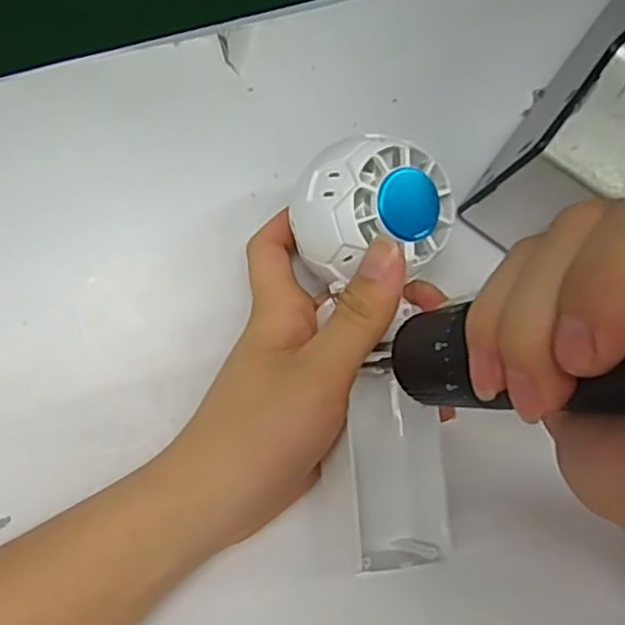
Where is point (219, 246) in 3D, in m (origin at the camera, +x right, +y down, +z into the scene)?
(-0.046, -0.032, 0.321)

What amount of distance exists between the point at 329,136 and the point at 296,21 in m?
0.064

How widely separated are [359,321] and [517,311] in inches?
3.06

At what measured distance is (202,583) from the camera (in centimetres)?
27.7

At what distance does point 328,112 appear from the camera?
0.352m

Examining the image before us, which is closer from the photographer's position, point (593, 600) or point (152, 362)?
point (152, 362)

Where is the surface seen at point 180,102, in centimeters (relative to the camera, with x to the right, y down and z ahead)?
(-6.7, -10.5, 33.0)

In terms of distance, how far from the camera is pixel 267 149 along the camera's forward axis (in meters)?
0.336

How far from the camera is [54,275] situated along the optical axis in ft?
0.990

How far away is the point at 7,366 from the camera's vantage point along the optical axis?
28.9 centimetres

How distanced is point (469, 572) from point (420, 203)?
6.53 inches

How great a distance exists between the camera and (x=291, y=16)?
0.356m

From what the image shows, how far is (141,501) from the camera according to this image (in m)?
0.239

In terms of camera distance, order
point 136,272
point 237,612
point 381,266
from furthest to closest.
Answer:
point 136,272
point 237,612
point 381,266

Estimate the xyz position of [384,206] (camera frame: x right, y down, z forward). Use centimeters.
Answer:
(2.4, -4.0, 26.4)

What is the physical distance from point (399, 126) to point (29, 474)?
0.818ft

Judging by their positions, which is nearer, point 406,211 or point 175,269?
point 406,211

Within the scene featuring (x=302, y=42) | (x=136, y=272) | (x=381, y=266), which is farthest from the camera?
(x=302, y=42)

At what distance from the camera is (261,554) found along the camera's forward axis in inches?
11.38

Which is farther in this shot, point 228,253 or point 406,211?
point 228,253

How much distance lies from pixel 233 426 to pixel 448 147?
0.196 m

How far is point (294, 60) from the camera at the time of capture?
1.146ft
